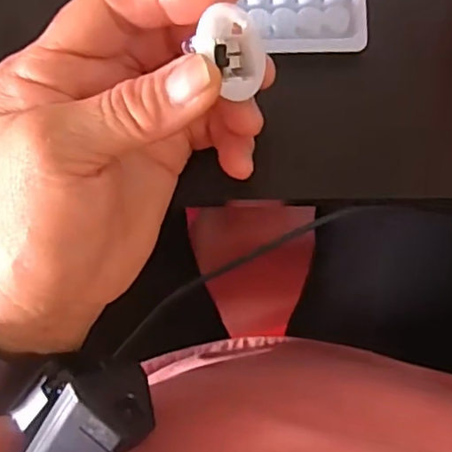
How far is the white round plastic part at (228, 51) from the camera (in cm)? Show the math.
Edges: (203, 12), (259, 90)
Real span ≈ 3.5 cm
Apparent span = √((259 - 203)² + (90 - 12)²) = 96 px
Focal length ≈ 610 px
Depth = focal length × real span / apparent span = 610 × 3.5 / 96 = 22.2 cm
